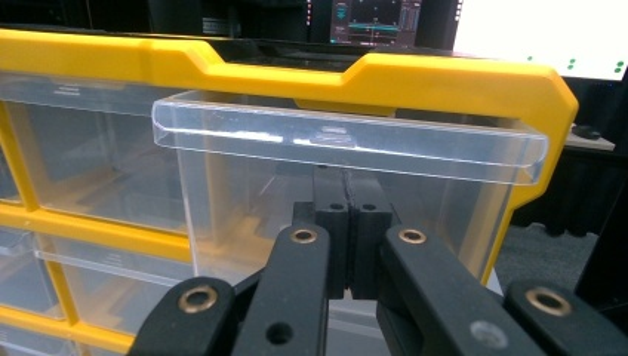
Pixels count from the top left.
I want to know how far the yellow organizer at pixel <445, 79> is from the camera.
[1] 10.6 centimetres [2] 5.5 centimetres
[1] 10.6 centimetres
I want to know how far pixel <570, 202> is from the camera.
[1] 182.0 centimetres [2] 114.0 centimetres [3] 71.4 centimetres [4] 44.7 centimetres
[1] 182.0 centimetres
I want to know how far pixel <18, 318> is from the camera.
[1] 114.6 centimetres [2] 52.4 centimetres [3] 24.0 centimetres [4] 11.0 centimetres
[3] 24.0 centimetres
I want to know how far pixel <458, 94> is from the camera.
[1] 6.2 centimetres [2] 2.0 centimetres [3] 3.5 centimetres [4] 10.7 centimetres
[4] 10.7 centimetres
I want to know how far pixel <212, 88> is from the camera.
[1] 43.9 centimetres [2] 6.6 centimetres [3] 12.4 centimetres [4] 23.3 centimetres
[3] 12.4 centimetres
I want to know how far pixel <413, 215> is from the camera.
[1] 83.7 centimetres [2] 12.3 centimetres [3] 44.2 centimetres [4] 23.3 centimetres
[2] 12.3 centimetres
